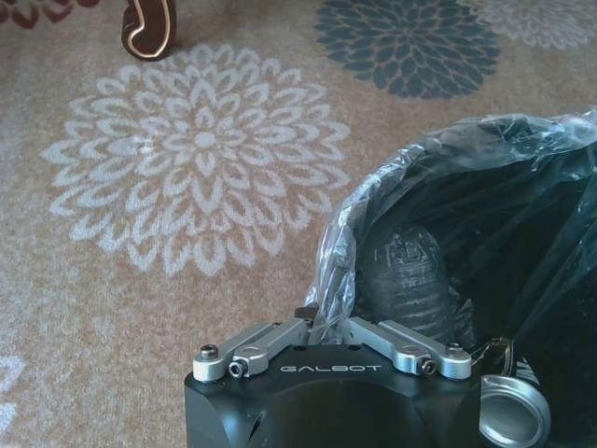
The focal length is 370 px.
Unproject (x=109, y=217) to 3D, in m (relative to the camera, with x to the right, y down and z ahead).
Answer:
(-0.256, -0.015, 0.490)

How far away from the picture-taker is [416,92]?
65.5 cm

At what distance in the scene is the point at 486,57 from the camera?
2.363 feet

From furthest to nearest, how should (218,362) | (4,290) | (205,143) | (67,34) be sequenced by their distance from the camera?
1. (67,34)
2. (205,143)
3. (4,290)
4. (218,362)

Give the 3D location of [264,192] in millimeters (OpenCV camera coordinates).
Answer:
(-52, -53, 530)

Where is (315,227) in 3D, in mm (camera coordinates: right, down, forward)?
(22, -3, 512)

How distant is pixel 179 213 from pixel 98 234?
0.106m

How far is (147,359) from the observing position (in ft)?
1.357

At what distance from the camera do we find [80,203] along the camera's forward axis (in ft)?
1.628

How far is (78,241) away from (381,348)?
1.497ft

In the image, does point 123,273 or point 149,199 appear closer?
point 123,273

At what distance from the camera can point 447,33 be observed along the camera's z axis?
0.747 metres

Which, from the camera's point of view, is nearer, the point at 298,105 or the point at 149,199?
the point at 149,199

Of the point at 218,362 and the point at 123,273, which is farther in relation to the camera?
the point at 123,273

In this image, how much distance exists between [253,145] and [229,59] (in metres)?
0.201

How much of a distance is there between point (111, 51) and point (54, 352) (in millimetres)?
506

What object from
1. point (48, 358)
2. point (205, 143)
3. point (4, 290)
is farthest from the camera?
point (205, 143)

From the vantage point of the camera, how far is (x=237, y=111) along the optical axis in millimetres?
598

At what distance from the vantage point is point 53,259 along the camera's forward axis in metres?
0.457

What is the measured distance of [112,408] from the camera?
38.8 cm

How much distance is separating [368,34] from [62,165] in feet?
1.947

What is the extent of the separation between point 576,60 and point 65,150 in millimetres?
956

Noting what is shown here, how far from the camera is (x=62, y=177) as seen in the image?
0.513 m
